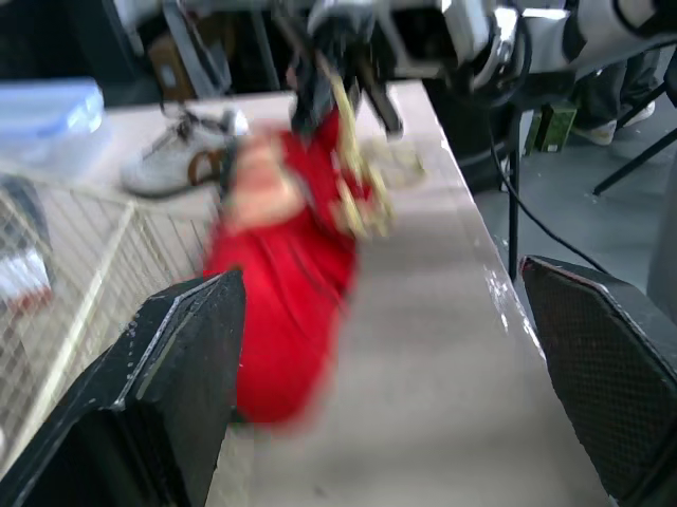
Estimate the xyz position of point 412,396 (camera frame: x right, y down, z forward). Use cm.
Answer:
(5.0, 10.5, 29.3)

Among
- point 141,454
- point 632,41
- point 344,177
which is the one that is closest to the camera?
point 141,454

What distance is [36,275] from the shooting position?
0.394 m

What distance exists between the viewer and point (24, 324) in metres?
0.358

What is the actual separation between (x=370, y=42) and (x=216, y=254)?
165mm

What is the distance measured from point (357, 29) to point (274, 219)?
0.140 metres

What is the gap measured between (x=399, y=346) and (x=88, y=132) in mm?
465

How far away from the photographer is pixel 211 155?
1.582ft

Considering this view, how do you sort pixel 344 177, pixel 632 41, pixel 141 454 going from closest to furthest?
pixel 141 454
pixel 344 177
pixel 632 41

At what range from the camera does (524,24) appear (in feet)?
0.916

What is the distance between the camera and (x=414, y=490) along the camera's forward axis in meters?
0.249

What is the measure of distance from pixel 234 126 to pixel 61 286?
0.249 metres

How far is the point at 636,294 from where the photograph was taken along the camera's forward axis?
7.2 cm

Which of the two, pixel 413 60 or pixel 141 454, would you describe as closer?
pixel 141 454

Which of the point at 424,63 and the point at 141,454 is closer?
the point at 141,454

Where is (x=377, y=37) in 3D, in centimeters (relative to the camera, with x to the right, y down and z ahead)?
(2.1, -12.6, 24.6)

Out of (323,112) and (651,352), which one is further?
(323,112)

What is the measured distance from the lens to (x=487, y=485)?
0.248 m

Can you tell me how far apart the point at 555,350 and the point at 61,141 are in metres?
0.567

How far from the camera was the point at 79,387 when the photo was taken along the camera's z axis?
0.191 ft

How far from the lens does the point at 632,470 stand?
0.065m

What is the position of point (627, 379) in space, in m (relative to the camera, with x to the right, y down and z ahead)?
(0.045, 0.021, 0.065)

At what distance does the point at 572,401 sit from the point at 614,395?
1.4 centimetres
